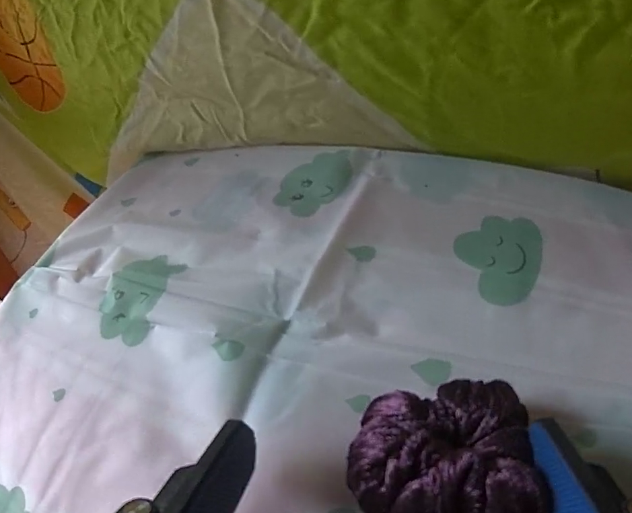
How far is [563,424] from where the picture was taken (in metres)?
0.115

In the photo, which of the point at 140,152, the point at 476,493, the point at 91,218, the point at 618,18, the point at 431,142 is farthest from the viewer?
the point at 140,152

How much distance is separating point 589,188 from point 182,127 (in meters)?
0.289

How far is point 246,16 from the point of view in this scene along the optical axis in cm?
20.3

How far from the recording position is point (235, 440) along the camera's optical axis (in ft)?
0.320

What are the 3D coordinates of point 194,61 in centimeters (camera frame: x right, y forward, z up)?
(-8.2, 23.9, 12.8)

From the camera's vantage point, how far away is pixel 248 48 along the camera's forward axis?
221 millimetres

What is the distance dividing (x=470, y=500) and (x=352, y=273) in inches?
4.70

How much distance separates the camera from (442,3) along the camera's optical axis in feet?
0.539

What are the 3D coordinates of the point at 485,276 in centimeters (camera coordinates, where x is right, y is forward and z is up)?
(7.7, 17.6, -0.8)

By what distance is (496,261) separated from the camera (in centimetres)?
18.3

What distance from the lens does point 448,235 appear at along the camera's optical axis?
0.201 meters

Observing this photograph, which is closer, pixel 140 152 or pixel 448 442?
pixel 448 442

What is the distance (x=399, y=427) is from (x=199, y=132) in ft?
0.866

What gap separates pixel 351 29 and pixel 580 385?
198 millimetres

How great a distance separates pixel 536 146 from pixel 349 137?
0.116 m

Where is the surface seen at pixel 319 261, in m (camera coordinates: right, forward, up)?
(0.002, 0.197, -0.003)

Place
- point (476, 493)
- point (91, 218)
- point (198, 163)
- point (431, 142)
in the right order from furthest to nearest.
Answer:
point (198, 163) > point (91, 218) > point (431, 142) > point (476, 493)

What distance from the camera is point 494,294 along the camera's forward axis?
0.167 meters

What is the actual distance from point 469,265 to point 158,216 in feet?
0.629

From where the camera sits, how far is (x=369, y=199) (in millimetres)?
232

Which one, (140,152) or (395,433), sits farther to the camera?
(140,152)

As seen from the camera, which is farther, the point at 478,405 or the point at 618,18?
the point at 618,18
